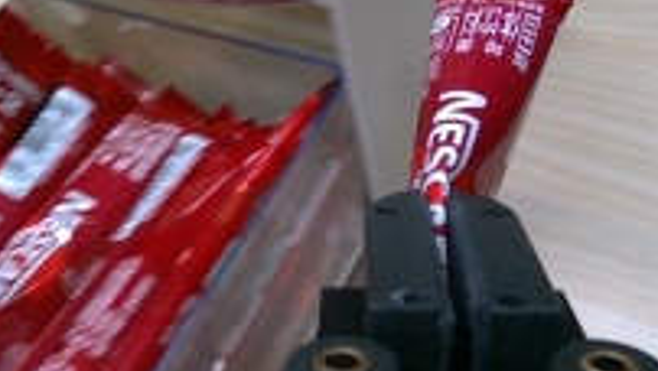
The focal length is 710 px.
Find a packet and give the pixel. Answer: (483,76)
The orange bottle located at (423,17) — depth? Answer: No orange bottle in this image
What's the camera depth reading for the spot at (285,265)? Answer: Roughly 17.1 centimetres
